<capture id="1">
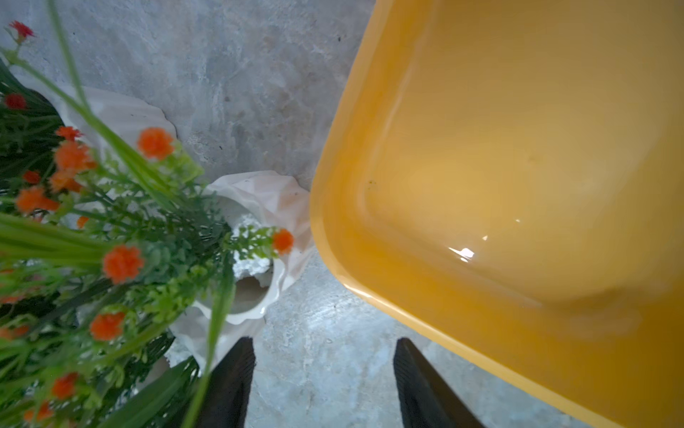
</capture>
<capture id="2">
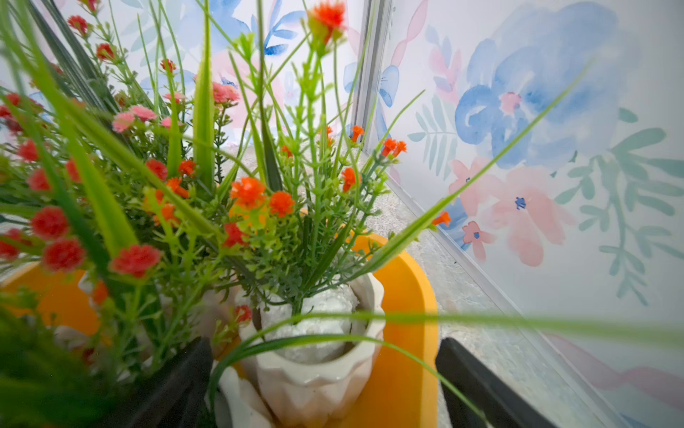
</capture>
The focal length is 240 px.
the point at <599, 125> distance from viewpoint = 19 cm
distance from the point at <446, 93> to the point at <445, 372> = 34 cm
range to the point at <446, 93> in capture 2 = 33 cm
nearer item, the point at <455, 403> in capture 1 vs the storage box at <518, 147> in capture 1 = the point at <455, 403> in capture 1
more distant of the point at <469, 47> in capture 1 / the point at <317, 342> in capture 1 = the point at <317, 342> in capture 1
